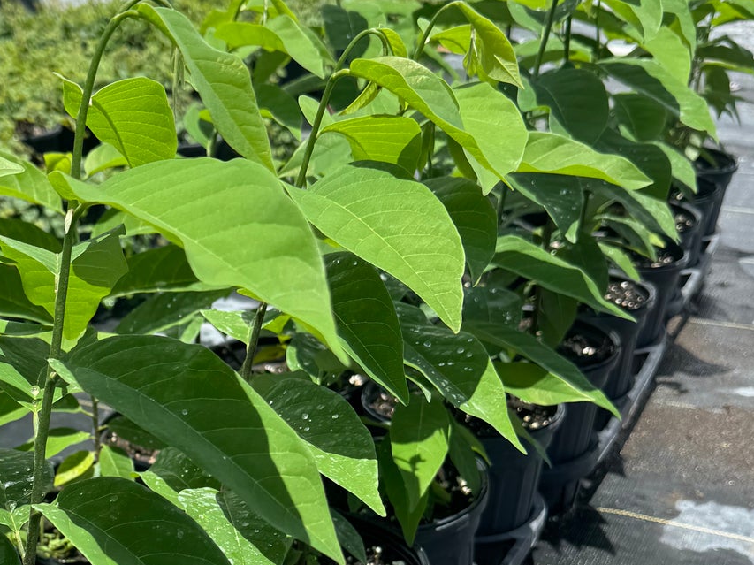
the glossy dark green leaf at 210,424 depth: 54.2 cm
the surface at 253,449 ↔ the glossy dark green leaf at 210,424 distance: 1.8 cm
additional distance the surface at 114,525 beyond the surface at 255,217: 12.6 cm
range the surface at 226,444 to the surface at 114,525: 7.8 cm
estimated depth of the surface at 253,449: 53.6 cm
